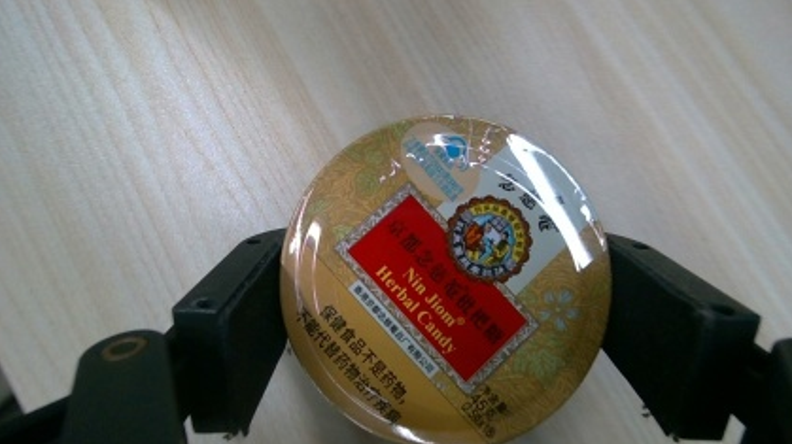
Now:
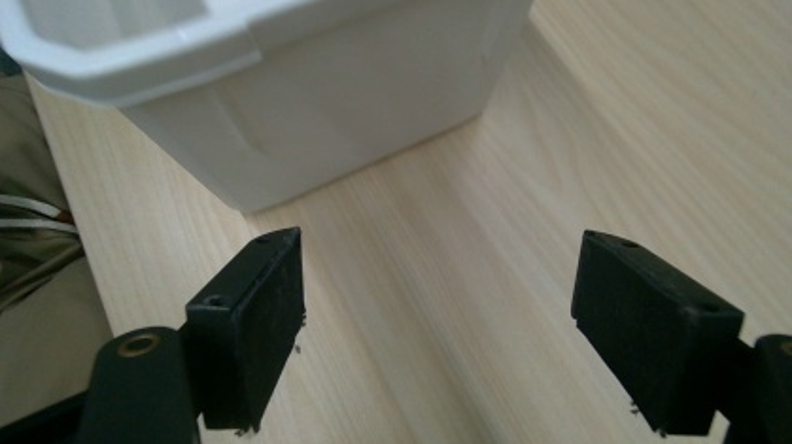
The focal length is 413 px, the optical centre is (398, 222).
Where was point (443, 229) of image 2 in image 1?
[520, 32]
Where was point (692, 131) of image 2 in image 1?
out of view
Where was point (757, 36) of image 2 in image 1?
out of view
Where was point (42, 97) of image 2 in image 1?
out of view
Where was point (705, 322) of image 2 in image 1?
on the gripper
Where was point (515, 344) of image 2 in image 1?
[644, 237]
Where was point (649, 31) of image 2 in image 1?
out of view
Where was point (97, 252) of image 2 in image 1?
out of view
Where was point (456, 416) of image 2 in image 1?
hidden
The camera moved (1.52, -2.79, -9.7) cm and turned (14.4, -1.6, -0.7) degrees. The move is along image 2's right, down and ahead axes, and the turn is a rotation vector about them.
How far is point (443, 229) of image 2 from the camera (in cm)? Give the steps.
In image 1: (520, 32)
Lens distortion: small
With the camera's turn undone = (520, 32) rotated by (-14.4, 1.6, 0.7) degrees = (524, 147)
Shift in y = 147 - 229 = -82 px
Pixels from centre = 147 - 222 = -75 px
Depth = (focal length * move down - pixels from centre * move ahead) / shift = (413 * (-2.79) - (-75) * (-9.7)) / (-82) = (-1152.27 - 727.5) / (-82) = -1879.77 / (-82) = 22.9 cm
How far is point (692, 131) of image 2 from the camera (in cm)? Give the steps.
In image 1: out of view, so can't triangulate
Depth by eye: about 25.1 cm
